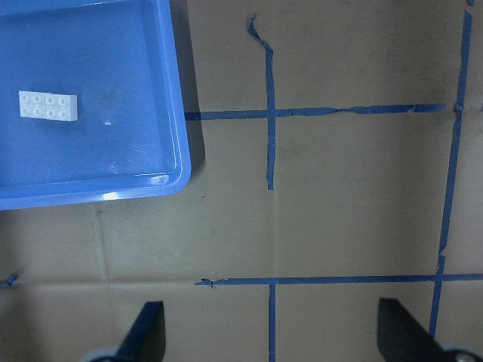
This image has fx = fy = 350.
To reach the blue tray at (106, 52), the hand has to go left.
Ignoring sideways offset, the blue tray is ahead of the fingertips along the tool axis by 29 cm.
